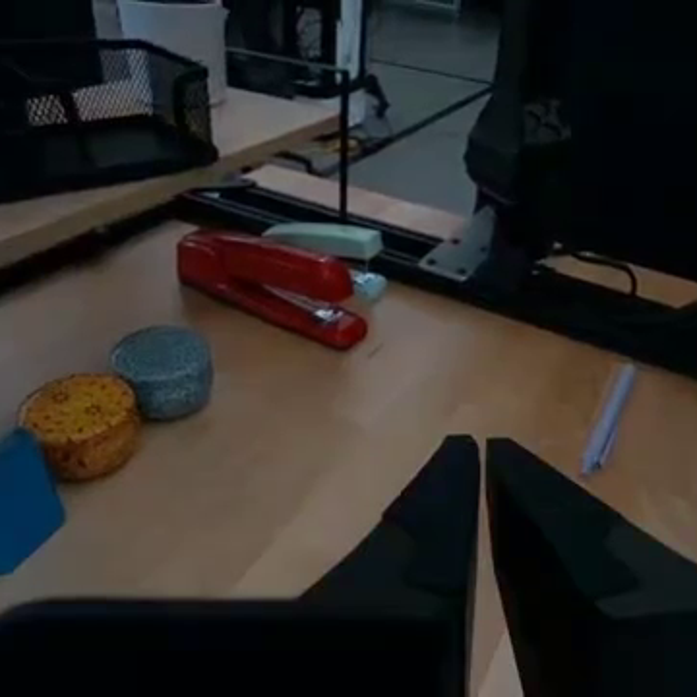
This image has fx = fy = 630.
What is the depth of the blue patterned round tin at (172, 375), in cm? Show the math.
True span ≈ 6.5 cm
Endpoints: (143, 330), (194, 410)
Apparent span = √((194 - 143)² + (410 - 330)²) = 95 px
Depth = focal length · true span / apparent span = 630 · 6.5 / 95 = 43.1 cm
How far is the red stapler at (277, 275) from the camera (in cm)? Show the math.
True span ≈ 6.4 cm
Endpoints: (261, 316), (289, 246)
Apparent span = √((289 - 261)² + (316 - 246)²) = 75 px
Depth = focal length · true span / apparent span = 630 · 6.4 / 75 = 53.8 cm
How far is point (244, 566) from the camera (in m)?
0.33
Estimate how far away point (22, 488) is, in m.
0.31
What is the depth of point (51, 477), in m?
0.36
